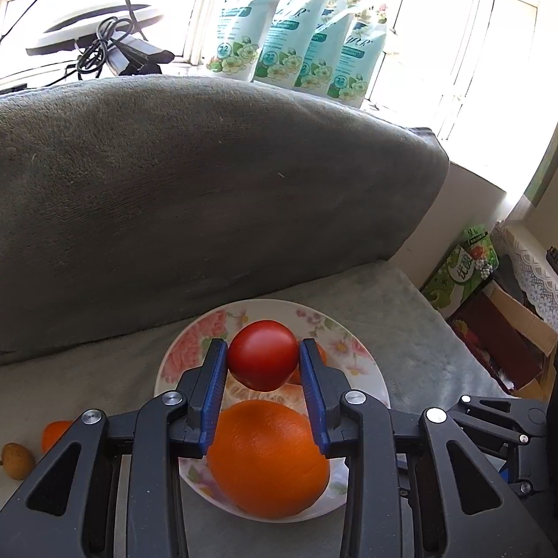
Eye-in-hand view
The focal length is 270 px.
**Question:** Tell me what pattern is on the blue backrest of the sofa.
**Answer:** The backrest is grey rather than blue, and it looks plain.

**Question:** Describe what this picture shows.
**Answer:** A black two-jawed gripper holds a shiny red tomato above a floral plate with a large orange on it, on a grey sofa by a bright window.

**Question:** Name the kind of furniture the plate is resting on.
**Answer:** A grey sofa

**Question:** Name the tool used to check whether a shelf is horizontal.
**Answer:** A spirit level

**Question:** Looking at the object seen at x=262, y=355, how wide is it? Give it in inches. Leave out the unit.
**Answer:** 1.2

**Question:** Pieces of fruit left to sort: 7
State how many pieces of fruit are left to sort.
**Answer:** 7 pieces of fruit

